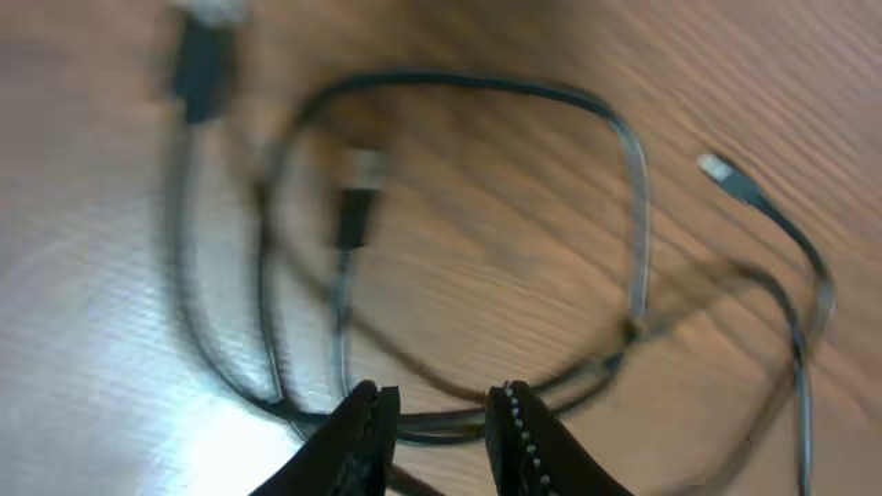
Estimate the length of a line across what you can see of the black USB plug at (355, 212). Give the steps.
Physical span ≈ 3.6 cm
Opposite edges: (344, 251), (374, 150)
Apparent span = sqrt((374 - 344)^2 + (251 - 150)^2) = 105 px
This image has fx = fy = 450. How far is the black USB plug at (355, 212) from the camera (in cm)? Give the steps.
Depth = focal length * physical span / apparent span = 450 * 3.6 / 105 = 15.4 cm
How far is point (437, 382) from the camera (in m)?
0.177
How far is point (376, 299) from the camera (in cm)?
16.3
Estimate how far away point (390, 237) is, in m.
0.160
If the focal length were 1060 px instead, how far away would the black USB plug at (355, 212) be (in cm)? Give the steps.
Depth = focal length * physical span / apparent span = 1060 * 3.6 / 105 = 36.3 cm
